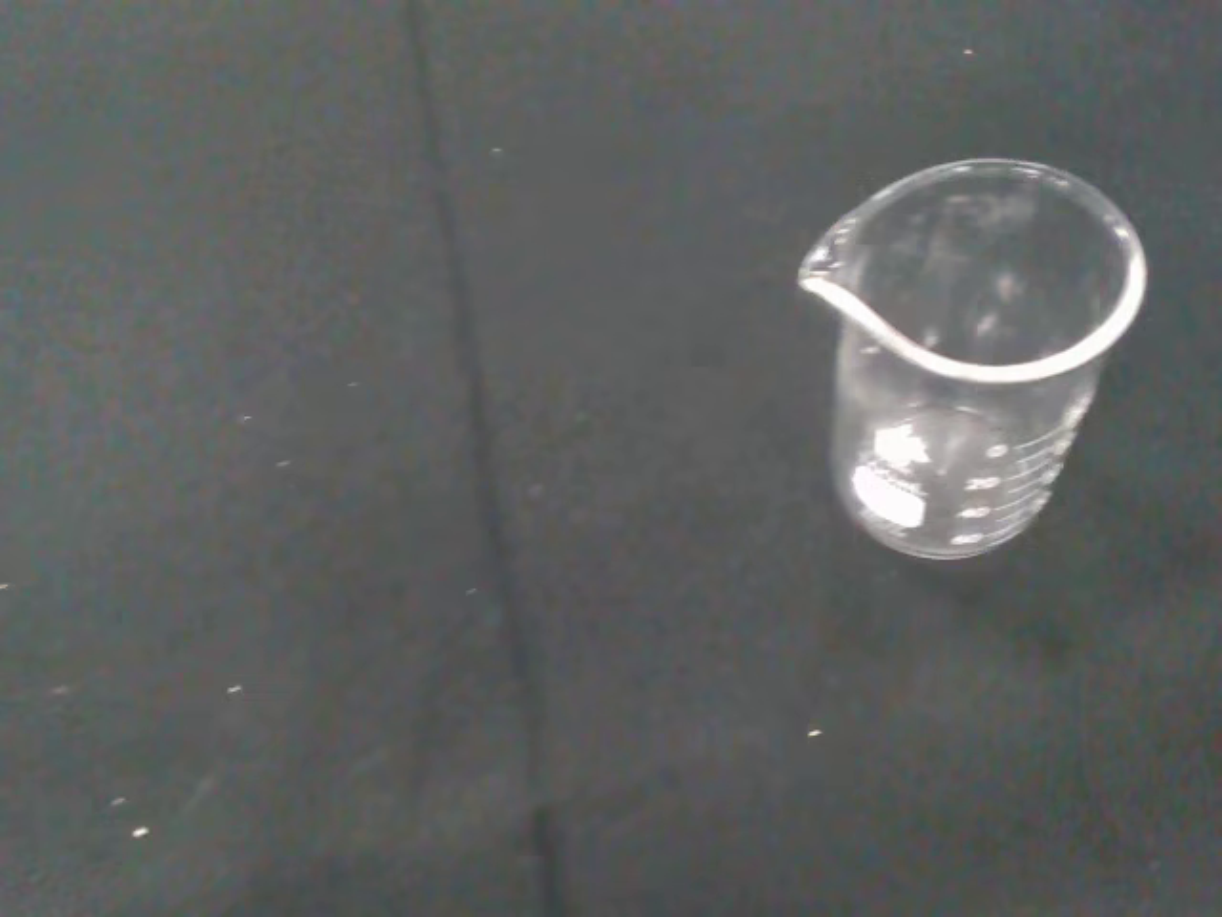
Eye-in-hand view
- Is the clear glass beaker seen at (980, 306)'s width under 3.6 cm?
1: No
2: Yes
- 1
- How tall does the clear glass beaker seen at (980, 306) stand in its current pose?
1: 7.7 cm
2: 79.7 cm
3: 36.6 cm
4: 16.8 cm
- 1
